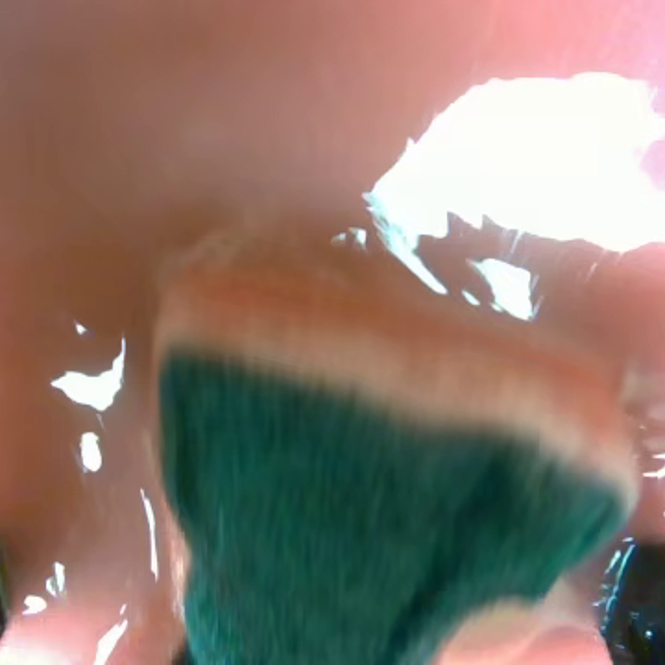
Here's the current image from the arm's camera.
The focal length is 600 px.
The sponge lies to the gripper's right.
